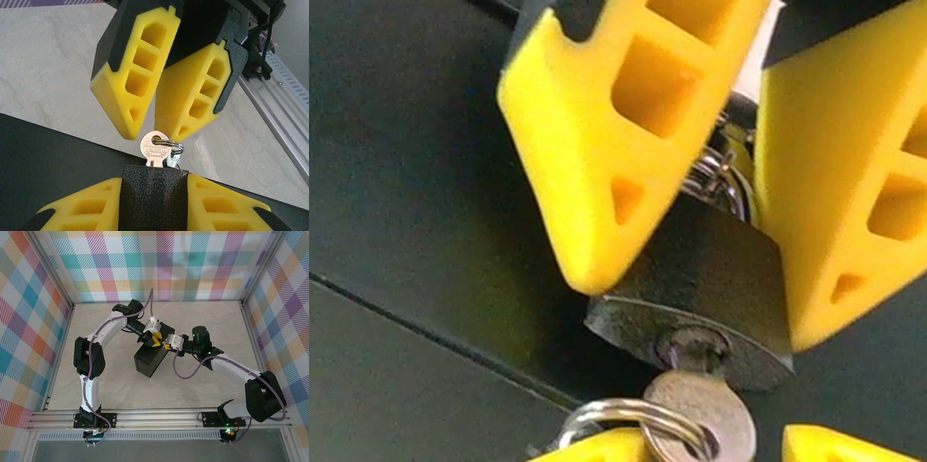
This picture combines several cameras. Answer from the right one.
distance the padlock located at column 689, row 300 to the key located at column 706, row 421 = 1.7 centimeters.
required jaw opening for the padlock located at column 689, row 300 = 2.6 centimeters.
